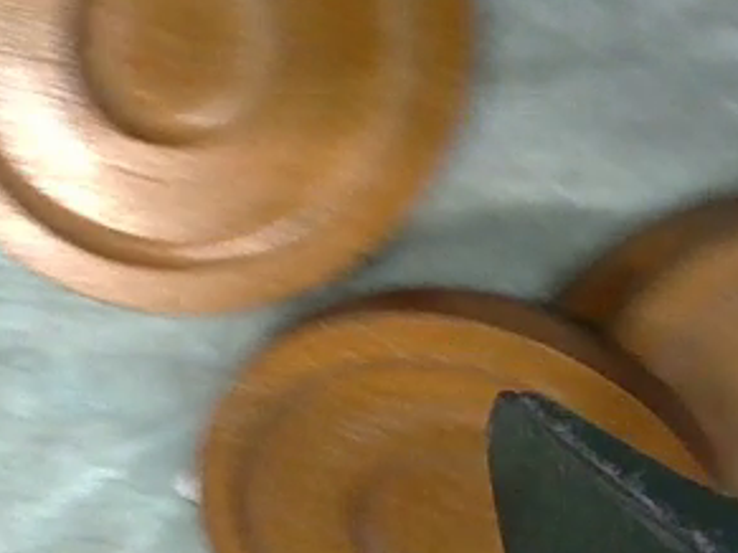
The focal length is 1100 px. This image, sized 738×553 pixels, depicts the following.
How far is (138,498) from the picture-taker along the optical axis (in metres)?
0.255

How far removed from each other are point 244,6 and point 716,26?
86mm

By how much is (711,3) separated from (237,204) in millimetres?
94

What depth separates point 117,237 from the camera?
21.8 cm

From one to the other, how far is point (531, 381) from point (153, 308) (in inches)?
3.00

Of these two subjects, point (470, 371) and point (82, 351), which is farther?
point (82, 351)

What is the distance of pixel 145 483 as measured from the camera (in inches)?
9.95

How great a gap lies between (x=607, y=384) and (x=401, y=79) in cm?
6.6

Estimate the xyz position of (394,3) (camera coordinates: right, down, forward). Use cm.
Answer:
(0.4, -4.9, 20.1)

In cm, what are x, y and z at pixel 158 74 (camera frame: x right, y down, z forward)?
(-4.0, -3.8, 20.4)

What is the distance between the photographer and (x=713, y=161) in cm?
22.2

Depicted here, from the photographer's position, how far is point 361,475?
0.230 meters

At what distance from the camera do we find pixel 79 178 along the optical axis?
0.698 ft

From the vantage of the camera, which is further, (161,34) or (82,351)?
(82,351)

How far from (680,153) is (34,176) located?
0.415 feet

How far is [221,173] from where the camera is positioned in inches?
8.29

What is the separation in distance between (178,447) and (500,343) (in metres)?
0.086

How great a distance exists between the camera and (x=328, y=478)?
231 millimetres

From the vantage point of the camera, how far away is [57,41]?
200 mm

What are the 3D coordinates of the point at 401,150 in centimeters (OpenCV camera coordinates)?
(0.5, -2.4, 21.0)

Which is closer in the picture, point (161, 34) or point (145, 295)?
point (161, 34)
